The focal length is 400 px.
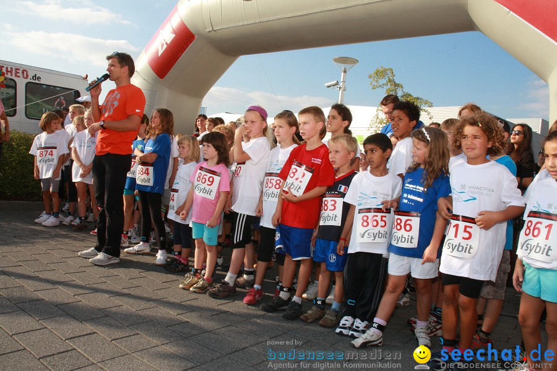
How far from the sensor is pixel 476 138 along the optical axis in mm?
2750

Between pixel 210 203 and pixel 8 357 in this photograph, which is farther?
pixel 210 203

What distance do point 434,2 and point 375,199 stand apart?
2.60m

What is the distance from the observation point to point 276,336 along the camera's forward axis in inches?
118

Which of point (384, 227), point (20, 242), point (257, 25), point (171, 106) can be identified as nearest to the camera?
point (384, 227)

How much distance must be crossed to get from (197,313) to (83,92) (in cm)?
970

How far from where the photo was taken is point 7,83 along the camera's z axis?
950 centimetres

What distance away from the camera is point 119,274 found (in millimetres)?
4020

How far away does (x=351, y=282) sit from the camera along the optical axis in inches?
130

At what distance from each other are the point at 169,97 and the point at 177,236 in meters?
3.35

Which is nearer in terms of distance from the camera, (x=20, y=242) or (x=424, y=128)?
(x=424, y=128)

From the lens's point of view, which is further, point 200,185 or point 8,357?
point 200,185

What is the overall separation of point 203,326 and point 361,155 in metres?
2.54

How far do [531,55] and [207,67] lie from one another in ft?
15.9

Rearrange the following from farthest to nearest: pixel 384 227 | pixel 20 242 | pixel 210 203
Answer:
pixel 20 242 → pixel 210 203 → pixel 384 227

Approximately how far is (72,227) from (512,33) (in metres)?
6.14

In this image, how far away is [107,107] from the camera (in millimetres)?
4438

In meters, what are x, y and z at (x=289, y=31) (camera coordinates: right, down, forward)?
(0.15, -2.15, 5.65)

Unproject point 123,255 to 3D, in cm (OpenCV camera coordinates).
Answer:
(-187, 84, 488)

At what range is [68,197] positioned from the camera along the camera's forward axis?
6.45 metres

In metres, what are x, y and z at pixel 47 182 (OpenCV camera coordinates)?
(-3.56, -0.05, 6.23)

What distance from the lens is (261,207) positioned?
3.93 meters

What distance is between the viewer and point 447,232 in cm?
276
